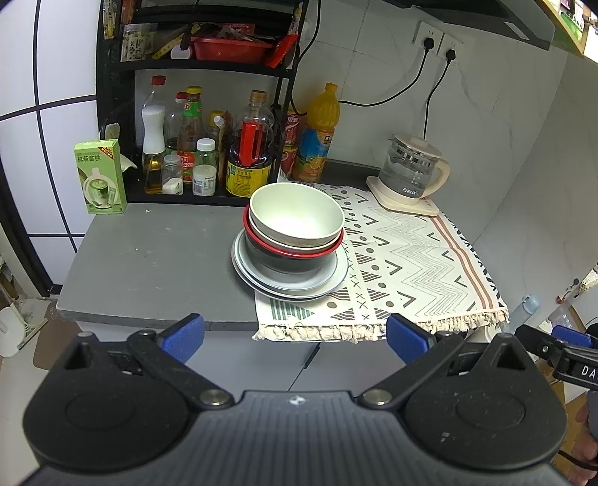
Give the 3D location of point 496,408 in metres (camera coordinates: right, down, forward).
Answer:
(0.048, 0.038, 0.046)

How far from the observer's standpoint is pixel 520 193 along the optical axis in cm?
95.6

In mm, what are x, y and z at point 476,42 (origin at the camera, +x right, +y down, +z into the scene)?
(559, -641, 540)

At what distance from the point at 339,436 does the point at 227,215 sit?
1.892 ft

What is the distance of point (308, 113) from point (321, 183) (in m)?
0.20

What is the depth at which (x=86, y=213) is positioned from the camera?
2.591 feet

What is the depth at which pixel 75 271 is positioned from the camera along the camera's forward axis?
38.9 centimetres

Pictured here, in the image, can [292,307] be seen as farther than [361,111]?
No

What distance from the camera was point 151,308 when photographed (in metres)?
0.39

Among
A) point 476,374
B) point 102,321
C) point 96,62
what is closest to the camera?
point 476,374

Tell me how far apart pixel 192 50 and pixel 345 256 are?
51.3cm

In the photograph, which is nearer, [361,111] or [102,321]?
[102,321]

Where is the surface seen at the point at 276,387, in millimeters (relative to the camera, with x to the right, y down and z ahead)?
(-54, 389, 716)

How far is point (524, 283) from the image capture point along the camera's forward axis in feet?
3.06

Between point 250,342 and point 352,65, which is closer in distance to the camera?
point 250,342

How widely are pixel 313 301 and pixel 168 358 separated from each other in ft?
1.31

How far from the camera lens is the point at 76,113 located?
0.54 meters

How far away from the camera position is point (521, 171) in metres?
0.94

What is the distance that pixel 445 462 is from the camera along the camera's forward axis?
0.04 m

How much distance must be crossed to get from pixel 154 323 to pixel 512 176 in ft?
4.68

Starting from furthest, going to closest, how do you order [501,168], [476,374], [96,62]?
1. [501,168]
2. [96,62]
3. [476,374]

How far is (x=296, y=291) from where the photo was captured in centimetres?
43.1

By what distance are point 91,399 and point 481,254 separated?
153.5 centimetres
